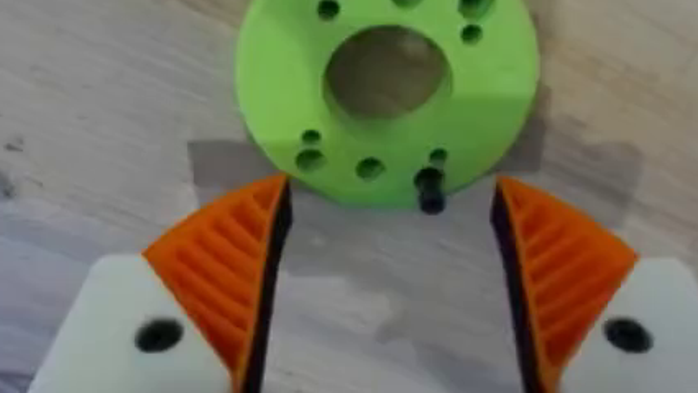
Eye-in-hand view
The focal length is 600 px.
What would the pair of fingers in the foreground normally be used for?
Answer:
They are normally used to grip and hold objects.
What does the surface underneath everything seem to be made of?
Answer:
It looks like pale wood, or something with a wood-grain finish.
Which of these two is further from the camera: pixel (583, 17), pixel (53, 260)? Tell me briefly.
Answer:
Checking pixel (583, 17) against pixel (53, 260), the farther from the camera turns out to be pixel (53, 260).
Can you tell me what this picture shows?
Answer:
A gripper with two orange ribbed fingers on white mounts is open in front of a round green part with holes in it, on a pale wooden-looking surface.
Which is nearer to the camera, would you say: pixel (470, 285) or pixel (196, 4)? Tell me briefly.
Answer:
In the comparison between pixel (470, 285) and pixel (196, 4), the closer to the camera is pixel (196, 4).
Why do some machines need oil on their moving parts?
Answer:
Oil reduces friction, so the parts move smoothly and wear out more slowly.
